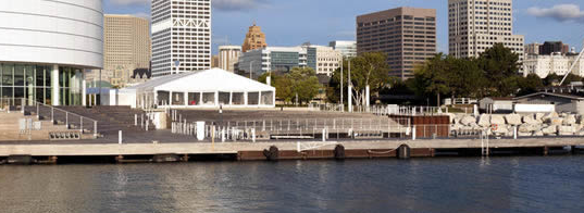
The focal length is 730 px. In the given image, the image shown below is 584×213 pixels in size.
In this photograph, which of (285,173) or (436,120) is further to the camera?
(436,120)

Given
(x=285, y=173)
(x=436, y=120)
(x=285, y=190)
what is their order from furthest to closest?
1. (x=436, y=120)
2. (x=285, y=173)
3. (x=285, y=190)

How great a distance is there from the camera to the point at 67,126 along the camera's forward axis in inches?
2082

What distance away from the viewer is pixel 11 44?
60.7 meters

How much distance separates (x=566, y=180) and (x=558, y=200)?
300 inches

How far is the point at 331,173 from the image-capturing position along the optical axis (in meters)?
45.1

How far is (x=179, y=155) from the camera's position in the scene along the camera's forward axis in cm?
4944

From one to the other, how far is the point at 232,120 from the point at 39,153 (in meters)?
30.6

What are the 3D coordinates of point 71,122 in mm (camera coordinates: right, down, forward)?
(-17434, 1271, 56784)

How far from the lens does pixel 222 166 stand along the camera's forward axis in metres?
47.0

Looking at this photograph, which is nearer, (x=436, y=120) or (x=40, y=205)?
(x=40, y=205)

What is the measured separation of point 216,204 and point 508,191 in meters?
16.0

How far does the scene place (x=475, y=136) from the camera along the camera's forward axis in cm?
6227

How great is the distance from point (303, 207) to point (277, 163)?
16.4m

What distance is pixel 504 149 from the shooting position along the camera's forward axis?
60.6 meters

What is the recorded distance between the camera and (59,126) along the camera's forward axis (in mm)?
52222

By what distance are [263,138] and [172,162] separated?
1117 centimetres

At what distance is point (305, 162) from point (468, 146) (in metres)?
14.2

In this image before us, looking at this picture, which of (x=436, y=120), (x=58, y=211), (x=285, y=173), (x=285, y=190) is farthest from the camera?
(x=436, y=120)

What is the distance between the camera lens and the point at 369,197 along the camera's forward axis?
36.5 metres

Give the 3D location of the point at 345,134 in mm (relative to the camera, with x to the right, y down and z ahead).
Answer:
(4667, 2441, 65701)

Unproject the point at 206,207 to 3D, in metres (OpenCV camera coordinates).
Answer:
(-3.87, 4.51, 32.85)

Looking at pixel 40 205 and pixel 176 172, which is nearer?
pixel 40 205
